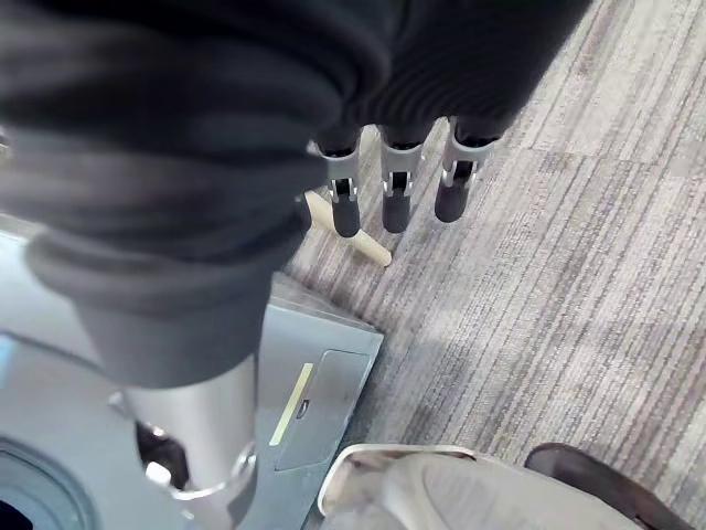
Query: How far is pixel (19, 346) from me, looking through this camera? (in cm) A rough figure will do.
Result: It's roughly 17 cm from the lens.
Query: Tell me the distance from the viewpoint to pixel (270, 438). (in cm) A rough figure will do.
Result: Roughly 32 cm.
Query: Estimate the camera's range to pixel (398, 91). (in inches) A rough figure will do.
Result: Approximately 3 in.
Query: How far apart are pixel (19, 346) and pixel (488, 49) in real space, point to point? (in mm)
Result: Somewhere around 219 mm.
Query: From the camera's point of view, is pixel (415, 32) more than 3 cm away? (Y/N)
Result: Y.
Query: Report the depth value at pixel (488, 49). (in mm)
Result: 67 mm.
